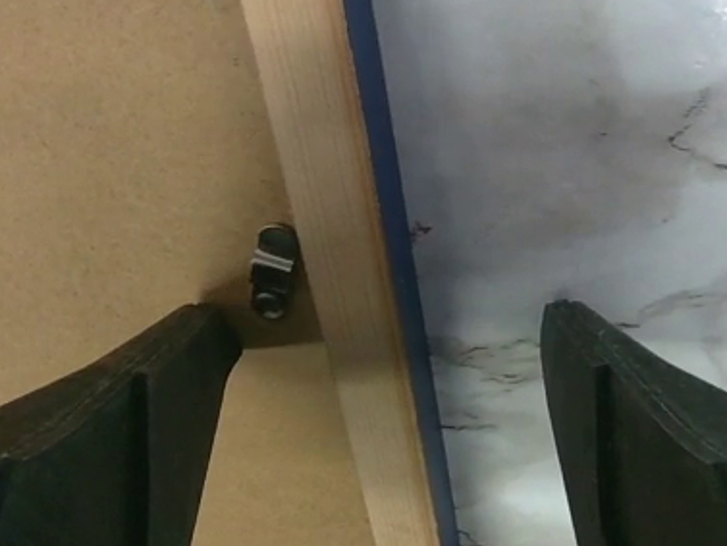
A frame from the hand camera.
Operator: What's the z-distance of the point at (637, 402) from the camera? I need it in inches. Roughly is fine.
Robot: About 4 inches from the camera.
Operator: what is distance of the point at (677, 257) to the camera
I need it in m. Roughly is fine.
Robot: 0.14 metres, roughly.
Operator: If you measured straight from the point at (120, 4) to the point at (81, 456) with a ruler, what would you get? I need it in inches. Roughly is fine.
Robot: ~3 inches
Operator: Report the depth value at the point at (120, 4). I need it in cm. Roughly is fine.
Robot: It's 13 centimetres away.
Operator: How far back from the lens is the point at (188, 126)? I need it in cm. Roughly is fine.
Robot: Its depth is about 14 centimetres.
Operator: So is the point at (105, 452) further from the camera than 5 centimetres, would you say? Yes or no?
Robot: Yes.
